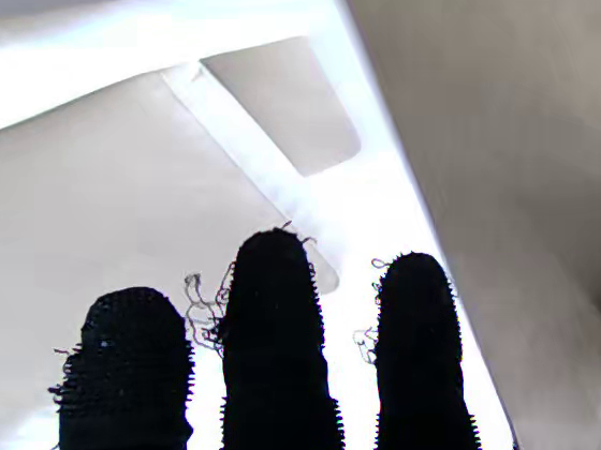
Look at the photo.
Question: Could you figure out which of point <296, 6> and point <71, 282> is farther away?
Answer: Point <296, 6>

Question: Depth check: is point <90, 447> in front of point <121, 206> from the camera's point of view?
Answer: Yes

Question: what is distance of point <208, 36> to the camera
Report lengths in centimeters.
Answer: 52.0 cm

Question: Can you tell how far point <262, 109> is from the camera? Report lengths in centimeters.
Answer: 51.4 cm

